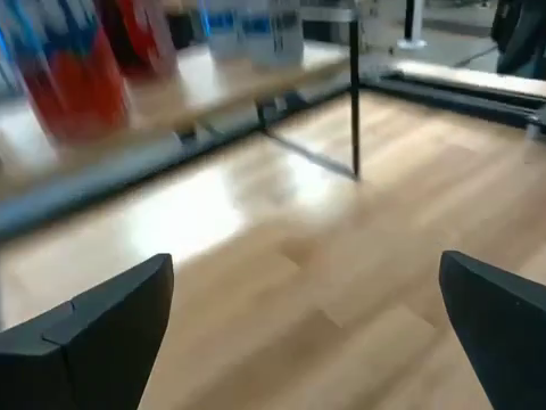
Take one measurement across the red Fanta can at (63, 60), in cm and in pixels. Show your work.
True size: about 5.9 cm
Edges: (23, 77), (107, 42)
Size in the image = sqrt((107 - 23)^2 + (77 - 42)^2) = 91 px
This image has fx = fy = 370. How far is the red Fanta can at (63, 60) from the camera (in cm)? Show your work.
Distance from the camera = focal length * true size / size in the image = 370 * 5.9 / 91 = 24.0 cm
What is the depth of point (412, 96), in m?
0.614
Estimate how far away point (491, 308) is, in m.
0.084
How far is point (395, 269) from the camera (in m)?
0.325
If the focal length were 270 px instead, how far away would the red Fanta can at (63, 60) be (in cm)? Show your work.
Distance from the camera = focal length * true size / size in the image = 270 * 5.9 / 91 = 17.5 cm
